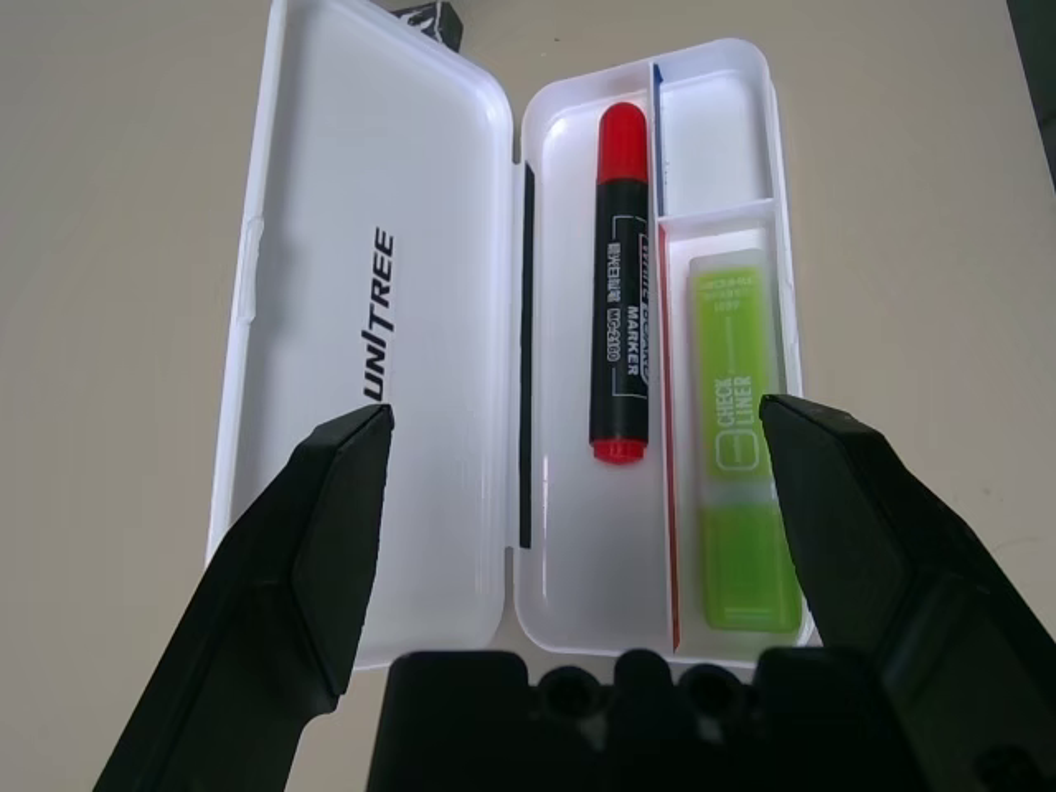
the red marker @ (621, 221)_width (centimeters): 1.7
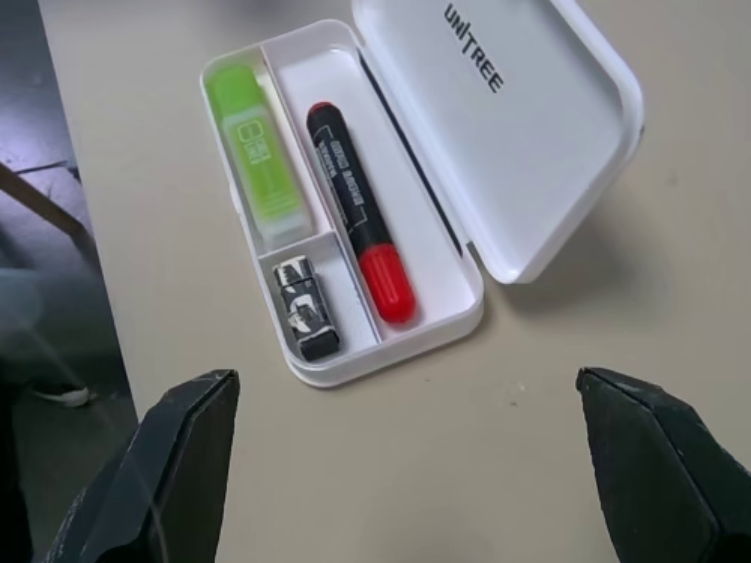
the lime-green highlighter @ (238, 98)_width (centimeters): 2.5
